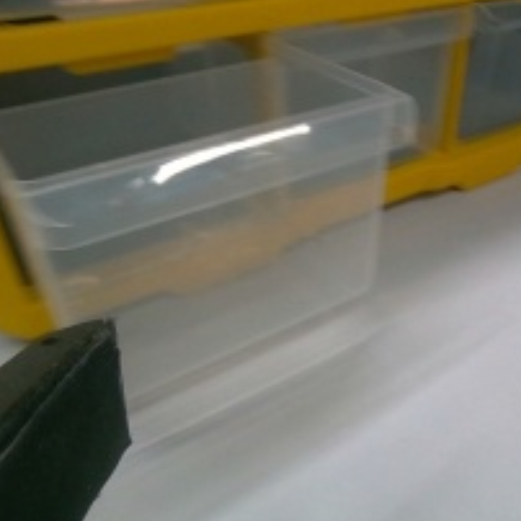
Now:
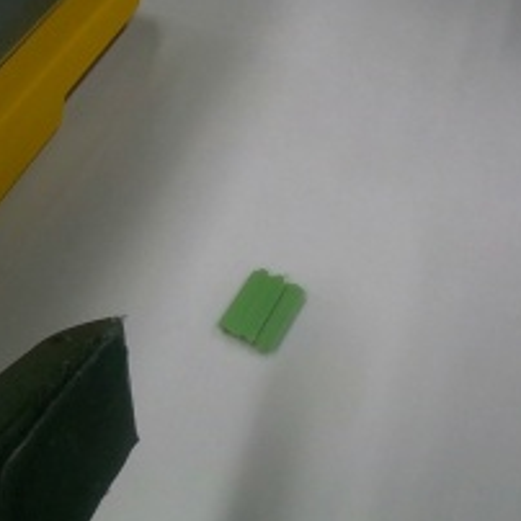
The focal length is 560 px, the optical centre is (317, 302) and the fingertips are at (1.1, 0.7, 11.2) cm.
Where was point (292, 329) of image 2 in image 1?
out of view
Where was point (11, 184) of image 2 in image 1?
[484, 183]
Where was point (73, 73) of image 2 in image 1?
out of view
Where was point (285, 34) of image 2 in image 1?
out of view
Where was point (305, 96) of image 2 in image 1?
out of view
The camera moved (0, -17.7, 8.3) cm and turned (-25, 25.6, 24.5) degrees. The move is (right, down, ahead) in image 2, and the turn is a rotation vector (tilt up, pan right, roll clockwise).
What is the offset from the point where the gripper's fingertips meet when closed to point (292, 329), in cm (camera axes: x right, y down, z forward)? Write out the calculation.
Same point in image 1: out of view, so can't triangulate
Estimated depth ~ 18.3 cm
Right of the camera = (x - centre x) * depth / focal length = (292 - 317) * 18.3 / 560 = -0.8 cm
Down from the camera = (y - centre y) * depth / focal length = (329 - 302) * 18.3 / 560 = 0.9 cm
From the fingertips = (right, down, depth) - fingertips = (-0.8, 0.9, 18.3) - (1.1, 0.7, 11.2) = (-1.9, 0.2, 7.1) cm
If I closed now, would that point be between the fingertips? no
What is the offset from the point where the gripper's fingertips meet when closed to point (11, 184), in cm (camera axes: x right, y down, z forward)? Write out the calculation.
Same point in image 1: (484, 183)
Lens distortion: small
Without the rotation = (484, 183) rotated by (25, -25.6, -24.5) degrees = (99, -131)
Shift in y = -131 - 184 = -315 px
Pixels from centre = -131 - 302 = -433 px
Depth = (focal length * move down - pixels from centre * move ahead) / shift = (560 * (-17.7) - (-433) * 8.3) / (-315) = (-9912 - (-3593.9)) / (-315) = -6318.1 / (-315) = 20.1 cm
Right of the camera = (x - centre x) * depth / focal length = (11 - 317) * 20.1 / 560 = -11.0 cm
Down from the camera = (y - centre y) * depth / focal length = (184 - 302) * 20.1 / 560 = -4.2 cm
From the fingertips = (right, down, depth) - fingertips = (-11.0, -4.2, 20.1) - (1.1, 0.7, 11.2) = (-12.1, -4.9, 8.9) cm
If I closed now, would that point be between the fingertips? no
